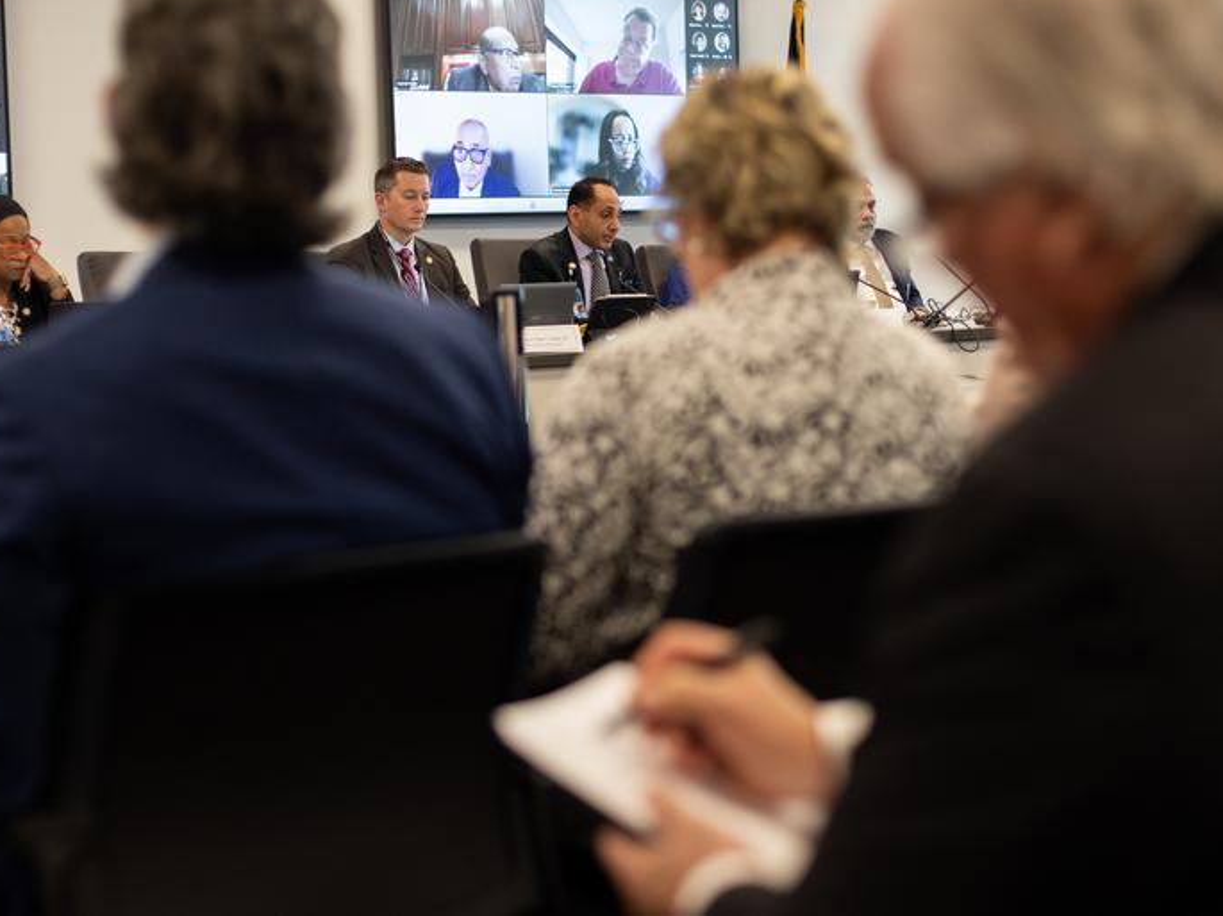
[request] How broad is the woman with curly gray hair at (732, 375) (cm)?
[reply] ~39.2 cm
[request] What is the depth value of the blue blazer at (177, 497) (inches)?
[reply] ~81.9 in
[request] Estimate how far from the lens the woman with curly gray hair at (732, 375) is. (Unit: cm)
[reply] ~261.2 cm
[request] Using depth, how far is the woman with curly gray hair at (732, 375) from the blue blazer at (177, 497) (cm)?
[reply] ~74.7 cm
